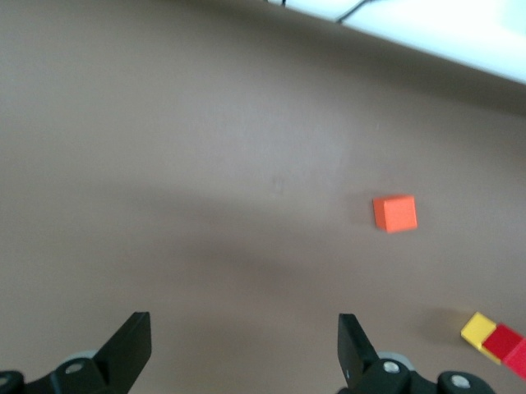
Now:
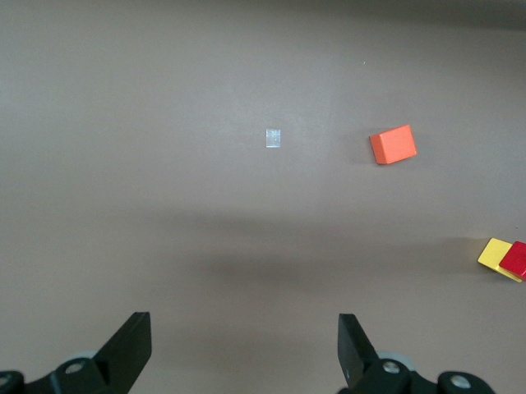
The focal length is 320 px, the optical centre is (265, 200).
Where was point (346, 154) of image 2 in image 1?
[347, 213]
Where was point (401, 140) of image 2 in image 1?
[404, 210]
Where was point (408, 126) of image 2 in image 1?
[411, 196]
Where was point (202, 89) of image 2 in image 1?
[213, 128]
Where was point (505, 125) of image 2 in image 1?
[503, 206]
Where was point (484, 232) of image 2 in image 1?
[470, 306]
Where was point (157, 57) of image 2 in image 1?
[172, 89]
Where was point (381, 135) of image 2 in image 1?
[385, 199]
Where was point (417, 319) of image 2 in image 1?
hidden
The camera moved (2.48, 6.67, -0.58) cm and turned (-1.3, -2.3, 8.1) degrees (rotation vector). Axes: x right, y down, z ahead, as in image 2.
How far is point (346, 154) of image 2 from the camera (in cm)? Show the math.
Match in image 1: (347, 213)
Lens distortion: small
Without the rotation = (347, 213) rotated by (1.3, 2.3, -8.1) degrees = (361, 193)
Disparity in y = 193 - 154 = 39 px
Pixels from centre = 193 - 200 = -7 px
Depth = (focal length * move down - pixels from centre * move ahead) / disparity = (320 * 6.67 - (-7) * (-0.58)) / 39 = (2134.4 - 4.06) / 39 = 2130.34 / 39 = 54.6 cm
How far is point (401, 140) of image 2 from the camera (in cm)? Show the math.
Match in image 1: (404, 210)
Lens distortion: small
Without the rotation = (404, 210) rotated by (1.3, 2.3, -8.1) degrees = (419, 182)
Disparity in y = 182 - 140 = 42 px
Pixels from centre = 182 - 200 = -18 px
Depth = (focal length * move down - pixels from centre * move ahead) / disparity = (320 * 6.67 - (-18) * (-0.58)) / 42 = (2134.4 - 10.44) / 42 = 2123.96 / 42 = 50.6 cm
